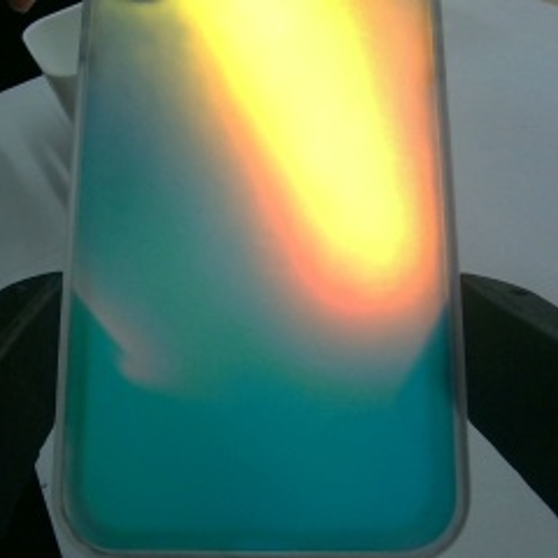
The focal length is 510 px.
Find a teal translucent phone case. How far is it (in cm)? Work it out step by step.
Pixel: (261, 431)
Edge pixels: (66, 277), (454, 277)
Size in the image = 454 − 66 = 388 px
Physical size ≈ 6.3 cm
Distance from the camera = focal length × physical size / size in the image = 510 × 6.3 / 388 = 8.3 cm
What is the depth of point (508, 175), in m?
0.31
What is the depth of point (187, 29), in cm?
8.8
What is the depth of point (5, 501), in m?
0.07
